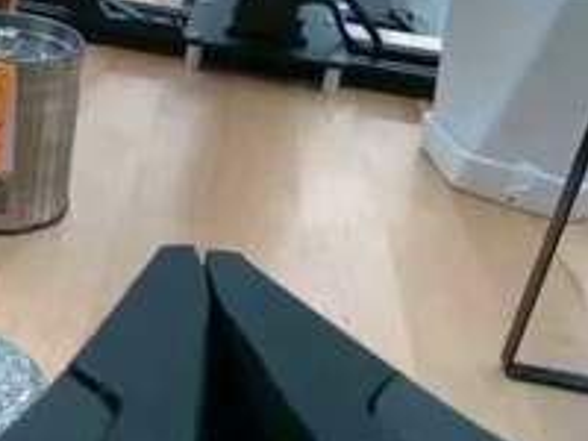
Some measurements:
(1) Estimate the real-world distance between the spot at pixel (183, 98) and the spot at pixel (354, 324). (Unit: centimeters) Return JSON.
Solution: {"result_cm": 27}
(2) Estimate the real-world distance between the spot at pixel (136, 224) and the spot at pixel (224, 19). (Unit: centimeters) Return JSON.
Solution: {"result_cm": 32}
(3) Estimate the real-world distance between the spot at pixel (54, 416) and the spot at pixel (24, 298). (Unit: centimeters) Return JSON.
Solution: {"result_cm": 36}
